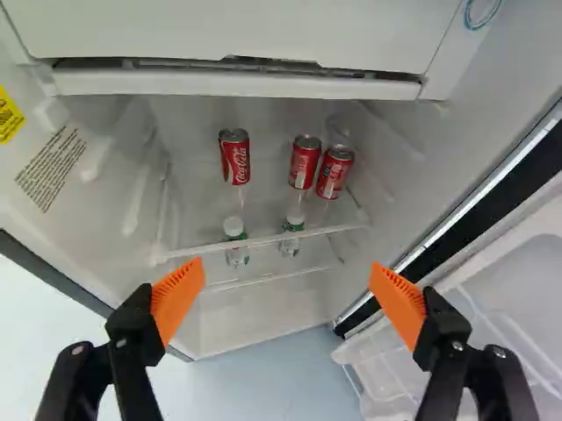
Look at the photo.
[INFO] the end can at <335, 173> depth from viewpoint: 16.0 inches
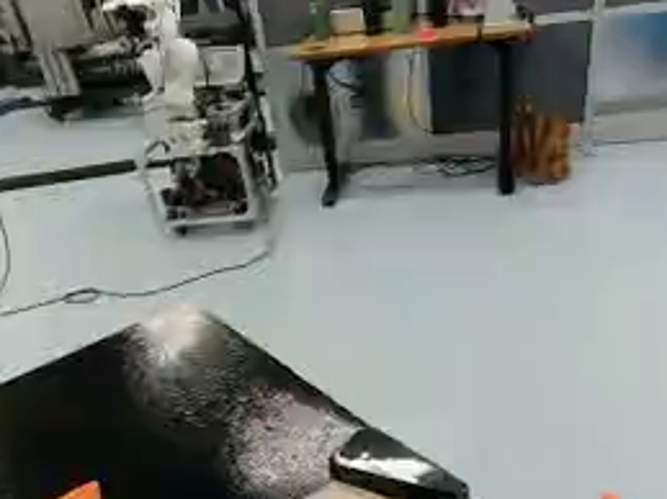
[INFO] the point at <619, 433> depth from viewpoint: 58.6 inches
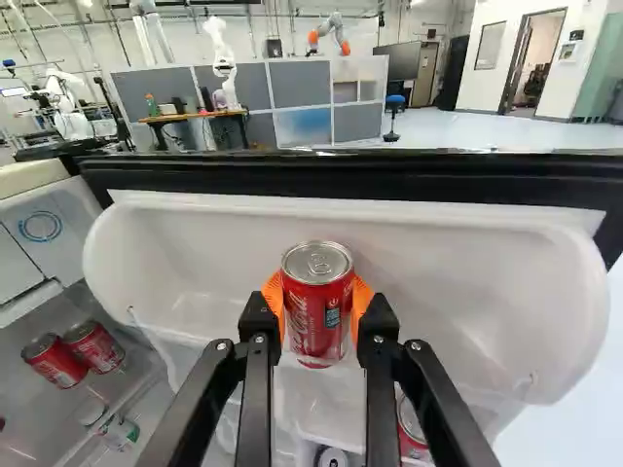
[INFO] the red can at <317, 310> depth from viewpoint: 6.6 inches
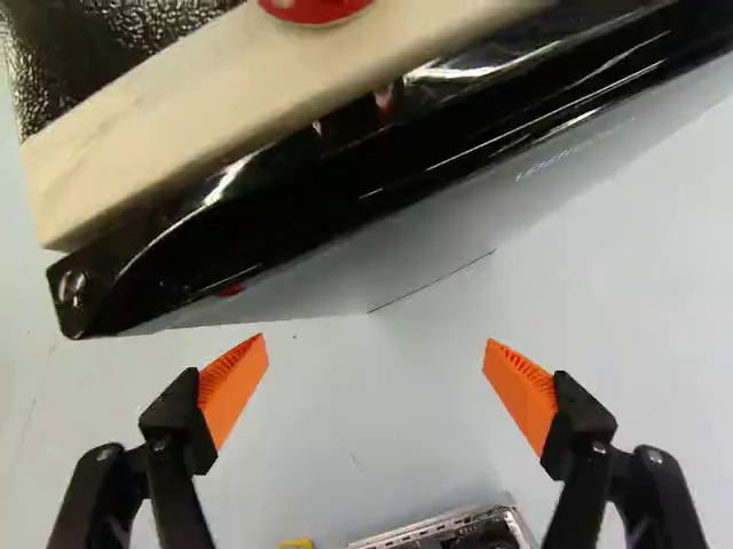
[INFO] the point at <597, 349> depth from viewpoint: 32.0 inches
